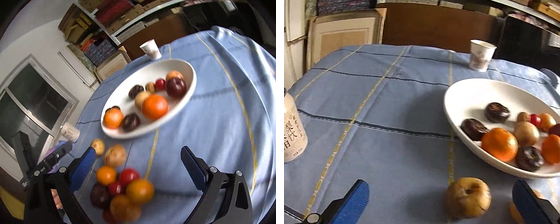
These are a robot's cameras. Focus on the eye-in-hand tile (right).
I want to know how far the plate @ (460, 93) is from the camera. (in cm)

32.0cm

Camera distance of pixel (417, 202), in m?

0.172m

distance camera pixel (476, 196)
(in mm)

146mm

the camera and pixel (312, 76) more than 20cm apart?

yep

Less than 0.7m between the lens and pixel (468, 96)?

yep

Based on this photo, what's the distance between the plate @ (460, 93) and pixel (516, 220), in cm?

23.4cm

